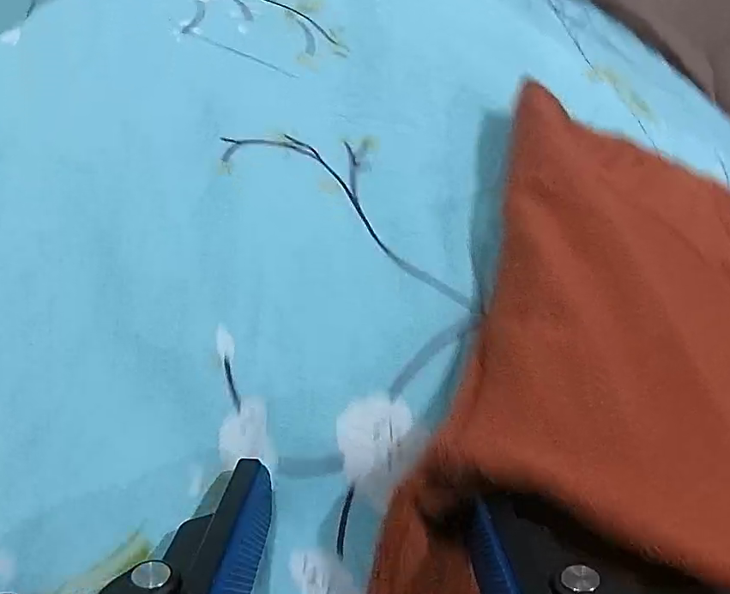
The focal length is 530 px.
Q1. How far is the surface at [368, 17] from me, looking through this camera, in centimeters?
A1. I'd say 24.7 cm.

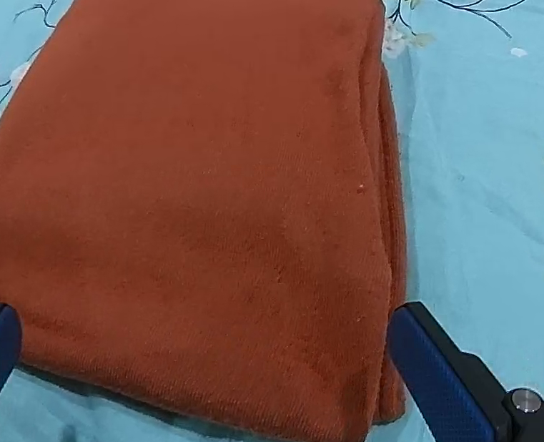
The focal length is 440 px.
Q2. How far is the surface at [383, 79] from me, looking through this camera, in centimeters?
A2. I'd say 23.5 cm.

